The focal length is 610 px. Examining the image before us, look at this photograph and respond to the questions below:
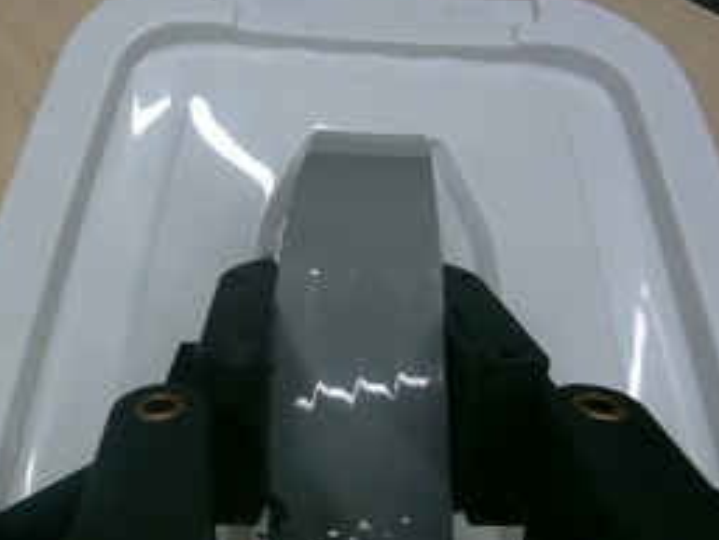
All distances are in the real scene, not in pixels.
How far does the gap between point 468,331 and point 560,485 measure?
2.3cm

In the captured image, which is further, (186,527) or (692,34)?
(692,34)

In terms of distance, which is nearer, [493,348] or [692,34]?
[493,348]

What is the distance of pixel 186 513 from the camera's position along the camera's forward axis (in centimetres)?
5.3

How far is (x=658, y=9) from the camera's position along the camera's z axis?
1.315 ft

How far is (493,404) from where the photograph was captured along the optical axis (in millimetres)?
78

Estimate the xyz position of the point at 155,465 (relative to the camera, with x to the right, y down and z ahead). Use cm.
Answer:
(-2.0, 1.9, 5.9)

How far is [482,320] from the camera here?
0.088 metres

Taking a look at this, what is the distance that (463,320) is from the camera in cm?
8.8

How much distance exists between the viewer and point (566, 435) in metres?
0.069

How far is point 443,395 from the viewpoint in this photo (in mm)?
87

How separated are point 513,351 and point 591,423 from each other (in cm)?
1.3

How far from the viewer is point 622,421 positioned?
2.83 inches

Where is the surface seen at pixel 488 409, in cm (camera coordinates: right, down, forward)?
(1.6, 1.8, 7.8)

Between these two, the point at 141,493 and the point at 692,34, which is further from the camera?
the point at 692,34

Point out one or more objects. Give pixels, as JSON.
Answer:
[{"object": "grey handle", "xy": [359, 297]}]

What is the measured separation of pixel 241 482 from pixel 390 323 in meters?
0.031

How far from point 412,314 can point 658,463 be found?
0.123 feet
